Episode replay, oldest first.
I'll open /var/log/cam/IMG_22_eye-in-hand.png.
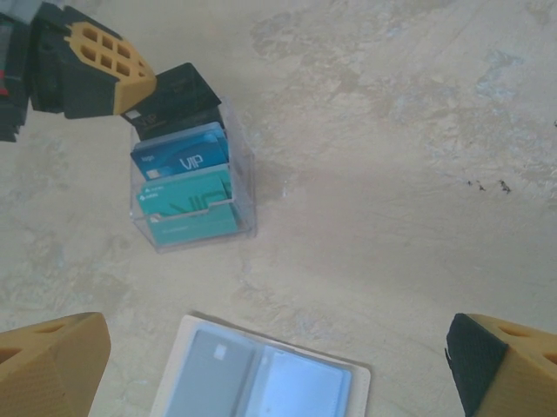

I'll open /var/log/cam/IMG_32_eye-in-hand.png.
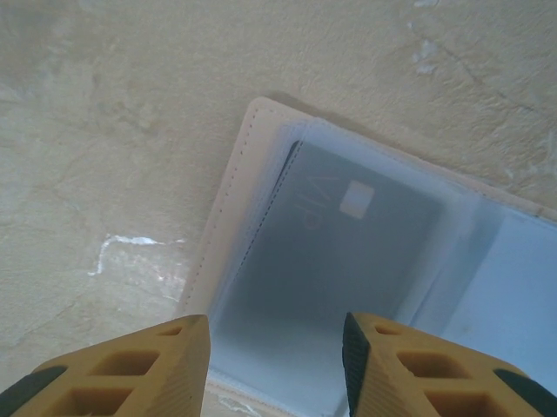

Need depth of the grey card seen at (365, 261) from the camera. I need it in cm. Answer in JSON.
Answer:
{"value_cm": 11.5}
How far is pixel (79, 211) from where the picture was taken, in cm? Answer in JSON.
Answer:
{"value_cm": 12.8}
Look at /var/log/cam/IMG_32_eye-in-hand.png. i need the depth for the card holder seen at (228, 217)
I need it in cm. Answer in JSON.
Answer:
{"value_cm": 12.1}
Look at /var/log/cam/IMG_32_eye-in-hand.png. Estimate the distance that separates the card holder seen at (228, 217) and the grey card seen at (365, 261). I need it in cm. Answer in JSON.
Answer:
{"value_cm": 5.0}
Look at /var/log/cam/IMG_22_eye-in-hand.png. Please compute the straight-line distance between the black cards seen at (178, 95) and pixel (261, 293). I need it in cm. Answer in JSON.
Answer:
{"value_cm": 18.5}
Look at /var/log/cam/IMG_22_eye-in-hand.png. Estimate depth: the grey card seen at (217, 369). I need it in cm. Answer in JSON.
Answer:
{"value_cm": 27.2}
